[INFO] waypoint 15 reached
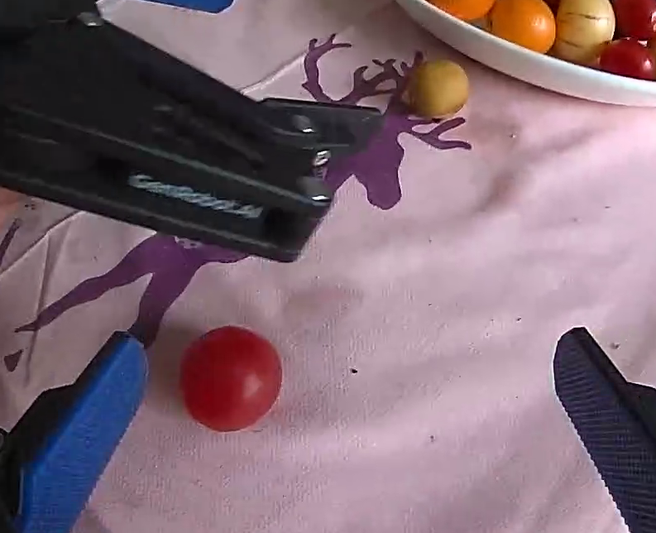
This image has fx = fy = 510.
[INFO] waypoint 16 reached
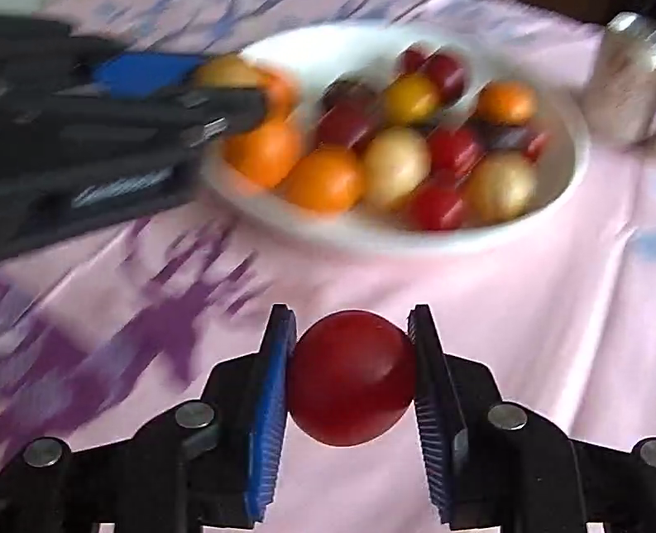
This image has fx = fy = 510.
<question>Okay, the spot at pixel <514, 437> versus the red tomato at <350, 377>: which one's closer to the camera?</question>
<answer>spot at pixel <514, 437></answer>
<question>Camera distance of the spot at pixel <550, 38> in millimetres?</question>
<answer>466</answer>
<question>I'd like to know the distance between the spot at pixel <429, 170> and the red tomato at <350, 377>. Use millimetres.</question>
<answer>187</answer>
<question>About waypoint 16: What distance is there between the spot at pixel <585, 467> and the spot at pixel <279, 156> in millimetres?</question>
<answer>213</answer>
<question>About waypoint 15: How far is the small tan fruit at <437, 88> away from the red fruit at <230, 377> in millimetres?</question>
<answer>149</answer>
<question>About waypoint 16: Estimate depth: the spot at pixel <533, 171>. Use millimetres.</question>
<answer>304</answer>
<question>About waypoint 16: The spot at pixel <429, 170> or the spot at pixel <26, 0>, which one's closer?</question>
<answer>spot at pixel <429, 170></answer>
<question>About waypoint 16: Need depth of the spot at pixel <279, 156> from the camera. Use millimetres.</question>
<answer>253</answer>
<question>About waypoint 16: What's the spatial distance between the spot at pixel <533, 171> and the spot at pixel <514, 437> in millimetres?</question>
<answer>267</answer>
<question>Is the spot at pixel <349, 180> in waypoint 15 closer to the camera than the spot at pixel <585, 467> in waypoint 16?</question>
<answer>Nope</answer>
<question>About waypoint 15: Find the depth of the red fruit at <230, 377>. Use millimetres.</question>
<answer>138</answer>
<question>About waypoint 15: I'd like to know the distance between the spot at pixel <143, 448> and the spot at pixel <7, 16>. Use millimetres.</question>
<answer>125</answer>
